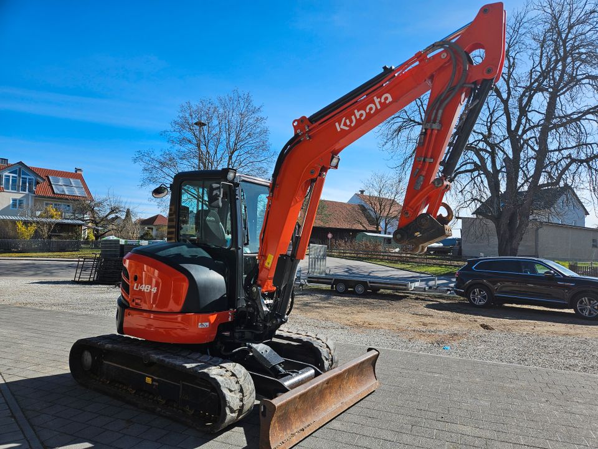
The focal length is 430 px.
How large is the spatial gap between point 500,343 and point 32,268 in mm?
25182

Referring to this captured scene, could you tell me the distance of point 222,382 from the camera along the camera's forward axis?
155 inches

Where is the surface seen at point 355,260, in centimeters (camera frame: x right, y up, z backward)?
(454, -288, -3497)

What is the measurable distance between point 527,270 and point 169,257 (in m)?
12.0

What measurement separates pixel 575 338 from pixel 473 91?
293 inches

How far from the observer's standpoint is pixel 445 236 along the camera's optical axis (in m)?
4.35

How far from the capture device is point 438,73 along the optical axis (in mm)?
4527

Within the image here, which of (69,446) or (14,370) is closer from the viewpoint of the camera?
(69,446)

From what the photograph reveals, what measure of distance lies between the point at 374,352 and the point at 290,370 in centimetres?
109

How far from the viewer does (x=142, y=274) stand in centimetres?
483

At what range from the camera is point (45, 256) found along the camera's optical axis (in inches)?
1405

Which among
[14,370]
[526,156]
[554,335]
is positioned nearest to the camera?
[14,370]

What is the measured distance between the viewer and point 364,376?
529cm

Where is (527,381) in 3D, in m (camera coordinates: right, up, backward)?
(3.23, -2.21, -6.12)

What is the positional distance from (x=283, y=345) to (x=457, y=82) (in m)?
3.70

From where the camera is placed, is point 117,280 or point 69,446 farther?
point 117,280

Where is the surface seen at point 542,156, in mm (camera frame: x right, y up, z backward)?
(11897, 3336, -21234)

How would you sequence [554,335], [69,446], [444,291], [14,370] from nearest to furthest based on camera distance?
[69,446]
[14,370]
[554,335]
[444,291]

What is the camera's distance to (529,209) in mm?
22391

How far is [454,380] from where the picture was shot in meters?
6.07

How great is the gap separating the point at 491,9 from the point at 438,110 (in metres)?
1.12

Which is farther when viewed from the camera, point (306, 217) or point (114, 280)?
point (114, 280)

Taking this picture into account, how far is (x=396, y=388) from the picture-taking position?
564 centimetres
